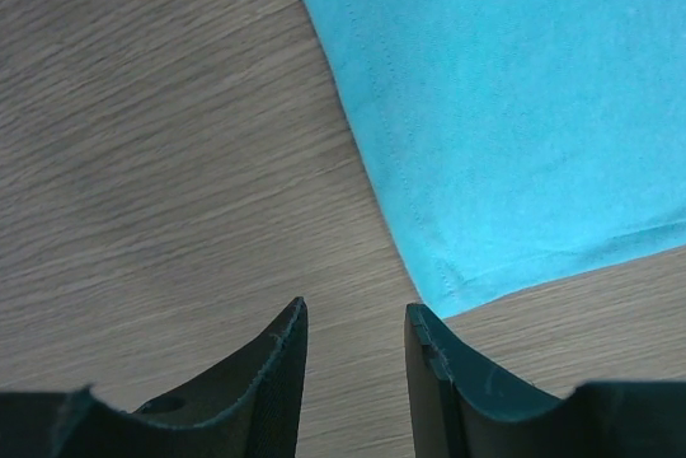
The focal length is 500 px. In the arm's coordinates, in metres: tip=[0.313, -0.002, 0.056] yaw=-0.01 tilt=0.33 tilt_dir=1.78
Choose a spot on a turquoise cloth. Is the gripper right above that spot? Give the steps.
Turquoise cloth: at (560, 102)
Spot straight below the gripper: (369, 233)
Gap right in the image ≈ 0.059 m
Gap up in the image ≈ 0.052 m
Image right, in the arm's axes = (cos(yaw), sin(yaw)) = (cos(-0.01), sin(-0.01)) = (1.000, -0.010)
Image up, in the arm's axes = (-sin(yaw), cos(yaw)) = (0.010, 1.000)
Move = gap right * image right + gap up * image up = 0.059 * (1.000, -0.010) + 0.052 * (0.010, 1.000) = (0.060, 0.051) m
Goal = tip + move = (0.313, -0.002) + (0.060, 0.051) = (0.373, 0.049) m
Length of the move = sqrt(0.060^2 + 0.051^2) = 0.079 m
Lined up (within 0.02 m)? 0.079 >= 0.02, so no
